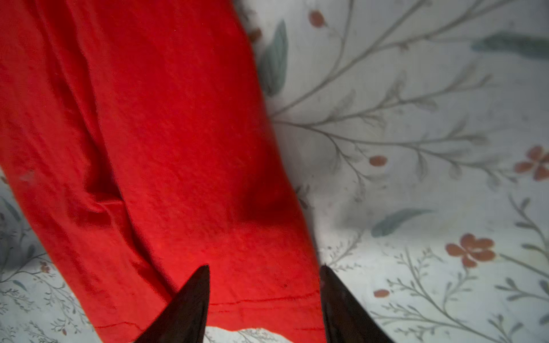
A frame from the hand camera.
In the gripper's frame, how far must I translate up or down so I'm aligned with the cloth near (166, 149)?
up by 4.5 centimeters

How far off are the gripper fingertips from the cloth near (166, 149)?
8.6 centimeters

